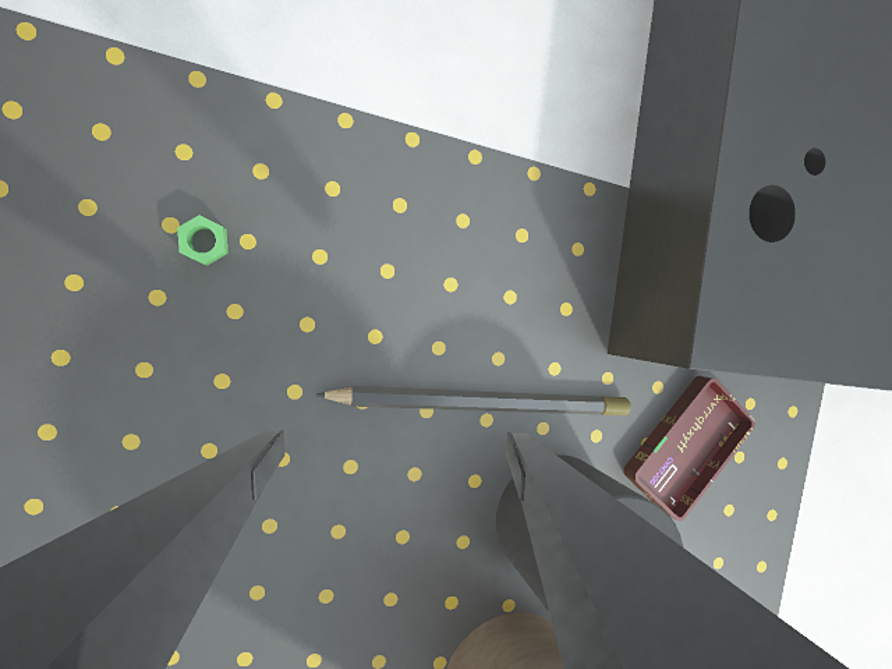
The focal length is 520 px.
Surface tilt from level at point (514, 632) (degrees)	83 degrees
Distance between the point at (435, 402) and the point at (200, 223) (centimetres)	11.7 centimetres
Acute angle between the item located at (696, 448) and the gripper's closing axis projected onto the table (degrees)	48 degrees
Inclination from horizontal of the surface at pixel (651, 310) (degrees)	90 degrees
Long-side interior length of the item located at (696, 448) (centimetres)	6.2 centimetres
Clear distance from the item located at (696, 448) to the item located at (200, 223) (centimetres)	20.8 centimetres
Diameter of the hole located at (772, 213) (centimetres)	2.2 centimetres
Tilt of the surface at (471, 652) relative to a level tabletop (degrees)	83 degrees
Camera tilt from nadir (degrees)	15 degrees
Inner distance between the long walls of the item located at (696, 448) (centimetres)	3.4 centimetres
